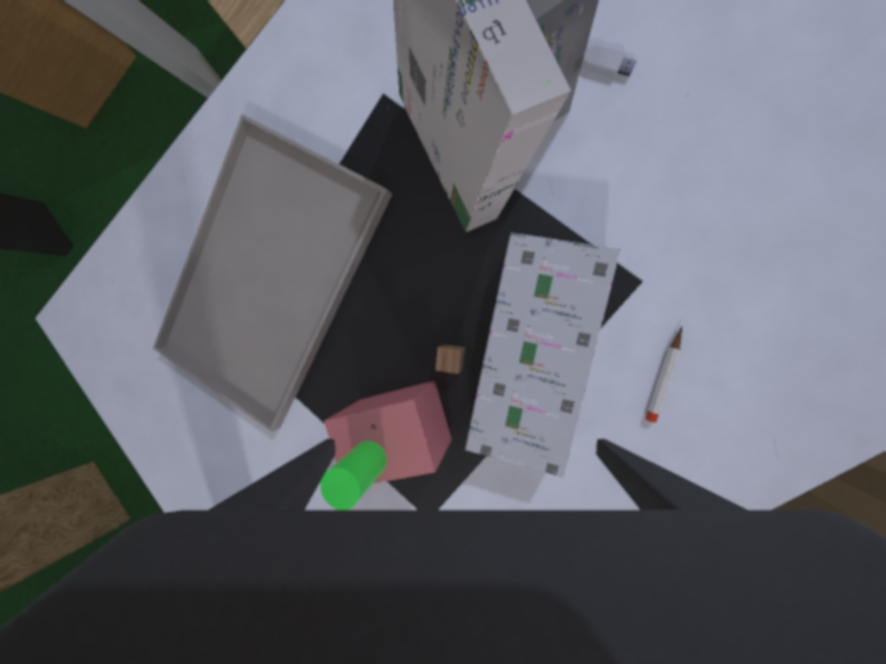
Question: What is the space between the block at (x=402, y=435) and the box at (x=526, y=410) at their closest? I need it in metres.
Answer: 0.03m

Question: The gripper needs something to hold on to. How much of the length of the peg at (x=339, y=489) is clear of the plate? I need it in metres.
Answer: 0.05m

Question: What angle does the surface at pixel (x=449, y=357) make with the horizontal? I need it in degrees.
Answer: 1°

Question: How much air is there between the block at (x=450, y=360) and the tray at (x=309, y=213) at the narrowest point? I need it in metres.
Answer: 0.13m

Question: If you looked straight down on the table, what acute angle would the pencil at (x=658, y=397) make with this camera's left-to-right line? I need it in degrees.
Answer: 76°

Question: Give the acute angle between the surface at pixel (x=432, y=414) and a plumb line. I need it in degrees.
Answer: 0°

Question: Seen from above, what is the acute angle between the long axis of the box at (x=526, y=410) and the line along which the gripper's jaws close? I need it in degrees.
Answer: 79°

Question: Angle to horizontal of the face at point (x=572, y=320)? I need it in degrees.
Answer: 0°

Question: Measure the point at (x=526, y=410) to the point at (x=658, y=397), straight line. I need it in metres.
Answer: 0.13m

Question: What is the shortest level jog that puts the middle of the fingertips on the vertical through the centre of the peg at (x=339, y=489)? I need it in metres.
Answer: 0.14m

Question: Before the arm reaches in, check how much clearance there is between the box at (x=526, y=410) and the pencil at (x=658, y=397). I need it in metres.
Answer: 0.07m

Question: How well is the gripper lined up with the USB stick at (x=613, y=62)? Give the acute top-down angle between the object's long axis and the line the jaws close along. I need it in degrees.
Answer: 23°

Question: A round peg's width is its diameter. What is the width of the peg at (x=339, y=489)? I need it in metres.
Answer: 0.03m

